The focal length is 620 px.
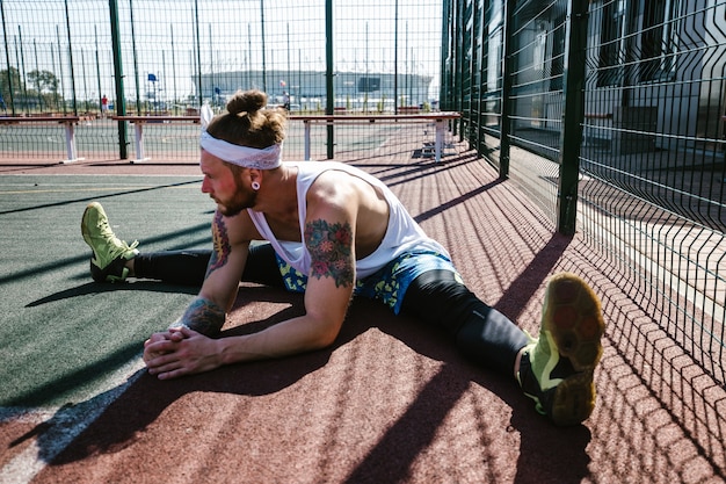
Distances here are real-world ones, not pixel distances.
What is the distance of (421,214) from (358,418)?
13.7 ft

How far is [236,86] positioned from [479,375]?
1465 centimetres

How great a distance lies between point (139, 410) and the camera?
6.79 feet

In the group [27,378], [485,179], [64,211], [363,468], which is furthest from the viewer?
[485,179]

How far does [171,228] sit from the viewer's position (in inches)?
207

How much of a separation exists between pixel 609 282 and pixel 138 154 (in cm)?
1044

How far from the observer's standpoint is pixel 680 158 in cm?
1044

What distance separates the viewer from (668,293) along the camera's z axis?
130 inches

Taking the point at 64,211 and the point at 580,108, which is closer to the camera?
the point at 580,108

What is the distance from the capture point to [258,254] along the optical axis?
11.3ft

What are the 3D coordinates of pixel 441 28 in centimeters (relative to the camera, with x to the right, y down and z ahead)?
(188, -512, 1485)

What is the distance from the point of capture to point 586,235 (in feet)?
15.9

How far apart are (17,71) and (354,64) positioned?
18.2 metres

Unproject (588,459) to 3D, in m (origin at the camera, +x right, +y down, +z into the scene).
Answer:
(0.65, 0.62, 1.78)

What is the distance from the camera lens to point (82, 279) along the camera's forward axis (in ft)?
12.0

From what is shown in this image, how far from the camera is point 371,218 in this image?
2.77 m

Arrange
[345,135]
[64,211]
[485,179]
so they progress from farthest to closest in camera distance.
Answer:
[345,135] > [485,179] > [64,211]

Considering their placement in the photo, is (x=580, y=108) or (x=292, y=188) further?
(x=580, y=108)

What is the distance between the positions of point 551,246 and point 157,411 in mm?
3233

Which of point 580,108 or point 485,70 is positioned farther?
point 485,70

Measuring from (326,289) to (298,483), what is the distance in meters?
0.80

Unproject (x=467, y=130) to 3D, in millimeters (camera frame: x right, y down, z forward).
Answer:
(2602, -2760, 15352)

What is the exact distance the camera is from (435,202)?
6.74 metres
